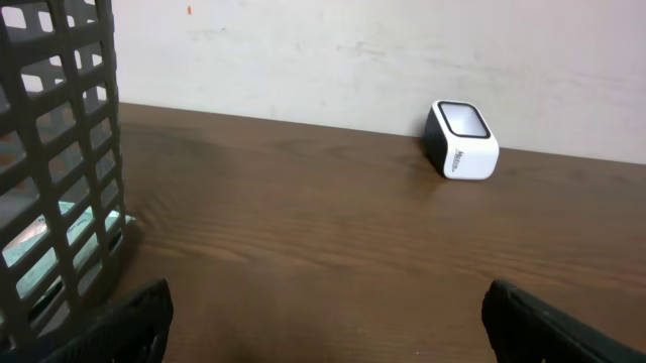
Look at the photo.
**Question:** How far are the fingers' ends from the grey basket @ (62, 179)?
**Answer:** Around 16.1 centimeters to the grey basket @ (62, 179).

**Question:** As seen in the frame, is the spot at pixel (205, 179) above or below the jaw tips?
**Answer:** The spot at pixel (205, 179) appears above the jaw tips in the frame.

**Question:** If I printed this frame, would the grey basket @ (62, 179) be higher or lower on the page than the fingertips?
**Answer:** In the frame, the grey basket @ (62, 179) appears higher than the fingertips.

